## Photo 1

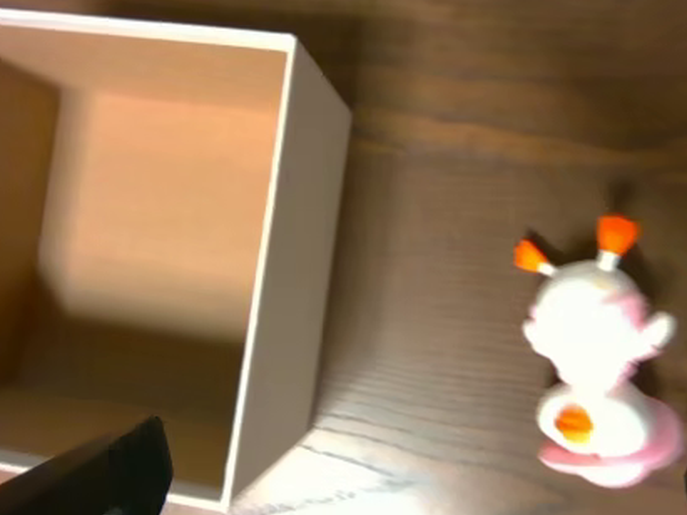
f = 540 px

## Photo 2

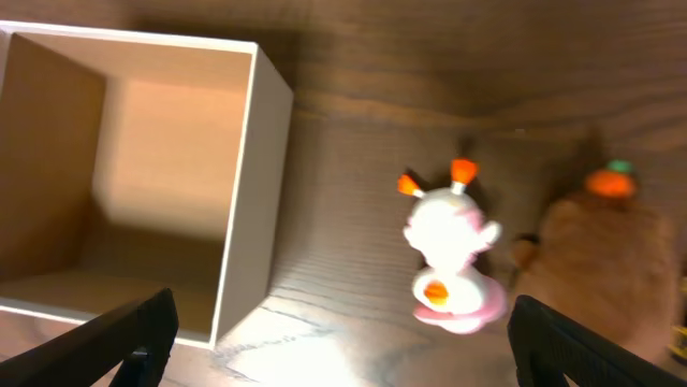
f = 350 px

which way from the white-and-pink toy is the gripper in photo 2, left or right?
left
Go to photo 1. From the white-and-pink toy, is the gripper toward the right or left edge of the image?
left
